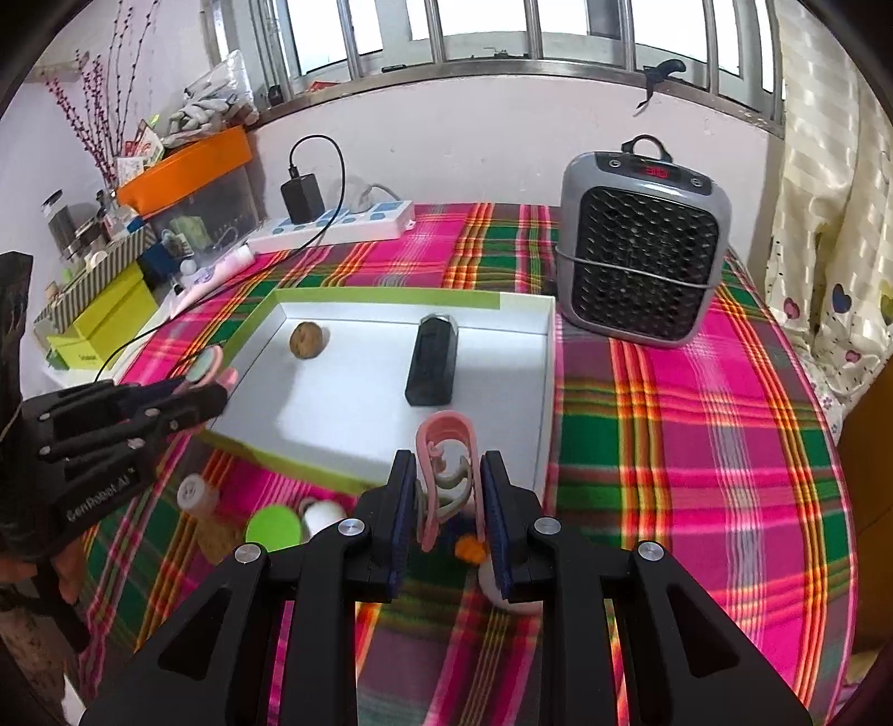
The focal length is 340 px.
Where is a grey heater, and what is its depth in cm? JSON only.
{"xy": [642, 252], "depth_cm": 17.6}
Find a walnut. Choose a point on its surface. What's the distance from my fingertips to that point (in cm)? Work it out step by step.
Where the fingertips would meet: at (447, 469), depth: about 12.9 cm
Walnut: at (307, 338), depth: about 24.5 cm
Forward = object depth - fingertip depth = 24.5 - 12.9 = 11.6 cm
Right of the fingertips: about -10.4 cm
Down from the fingertips: about -6.3 cm
Straight-line distance = sqrt(forward^2 + right^2 + down^2) = sqrt(11.6^2 + (-10.4)^2 + (-6.3)^2) = 16.8 cm
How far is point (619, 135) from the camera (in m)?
0.36
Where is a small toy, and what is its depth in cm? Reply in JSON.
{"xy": [469, 550], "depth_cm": 13.7}
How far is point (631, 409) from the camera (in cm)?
19.4
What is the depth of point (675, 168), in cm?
14.3
